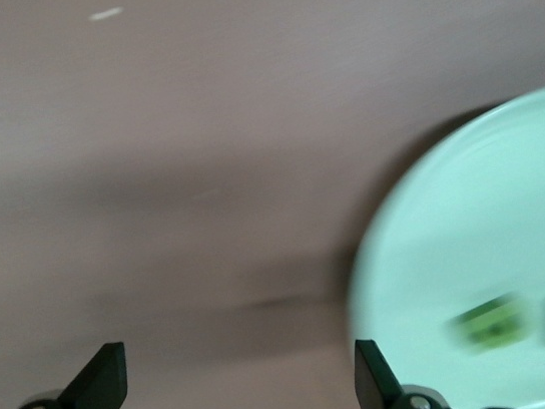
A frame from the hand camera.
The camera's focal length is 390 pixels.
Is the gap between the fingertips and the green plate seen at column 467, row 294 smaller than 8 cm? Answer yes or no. No.
